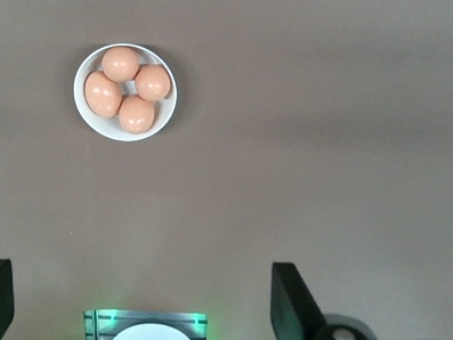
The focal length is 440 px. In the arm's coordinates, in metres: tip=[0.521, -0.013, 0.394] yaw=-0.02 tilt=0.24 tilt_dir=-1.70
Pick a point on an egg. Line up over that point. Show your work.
Egg: at (102, 92)
Spot straight below the gripper: (170, 46)
Offset right in the image ≈ -0.079 m
Offset up in the image ≈ -0.045 m
Image right, in the arm's axes = (cos(yaw), sin(yaw)) = (cos(-0.02), sin(-0.02)) = (1.000, -0.020)
Image up, in the arm's axes = (-sin(yaw), cos(yaw)) = (0.020, 1.000)
Move = offset right · image right + offset up · image up = -0.079 · (1.000, -0.020) + (-0.045) · (0.020, 1.000) = (-0.080, -0.043) m
Goal = tip + move = (0.521, -0.013) + (-0.080, -0.043) = (0.441, -0.056) m
Length of the move = √((-0.080)² + (-0.043)²) = 0.091 m
Lined up before moving (within 0.02 m)? 0.091 ≥ 0.02, so no
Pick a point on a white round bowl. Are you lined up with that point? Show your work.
White round bowl: at (107, 127)
Spot straight below the gripper: (170, 46)
Offset right in the image ≈ -0.076 m
Offset up in the image ≈ -0.091 m
Image right, in the arm's axes = (cos(yaw), sin(yaw)) = (cos(-0.02), sin(-0.02)) = (1.000, -0.020)
Image up, in the arm's axes = (-sin(yaw), cos(yaw)) = (0.020, 1.000)
Move = offset right · image right + offset up · image up = -0.076 · (1.000, -0.020) + (-0.091) · (0.020, 1.000) = (-0.078, -0.089) m
Goal = tip + move = (0.521, -0.013) + (-0.078, -0.089) = (0.443, -0.102) m
Length of the move = √((-0.078)² + (-0.089)²) = 0.118 m
Lined up (within 0.02 m)? 0.118 ≥ 0.02, so no
